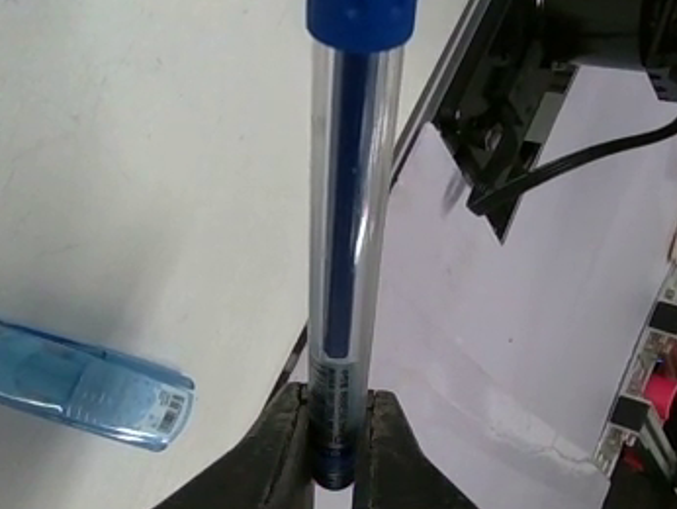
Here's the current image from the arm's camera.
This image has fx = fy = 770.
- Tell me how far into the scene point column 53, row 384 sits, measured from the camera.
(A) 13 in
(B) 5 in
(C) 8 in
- C
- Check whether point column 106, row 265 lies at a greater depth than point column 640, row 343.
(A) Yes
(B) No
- B
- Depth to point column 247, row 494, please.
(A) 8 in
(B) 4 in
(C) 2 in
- B
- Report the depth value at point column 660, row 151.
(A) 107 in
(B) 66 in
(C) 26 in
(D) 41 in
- C
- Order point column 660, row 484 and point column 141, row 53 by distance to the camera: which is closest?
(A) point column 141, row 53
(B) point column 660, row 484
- A
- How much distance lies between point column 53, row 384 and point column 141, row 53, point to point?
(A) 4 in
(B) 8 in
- A
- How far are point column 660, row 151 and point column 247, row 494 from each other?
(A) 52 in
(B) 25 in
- B
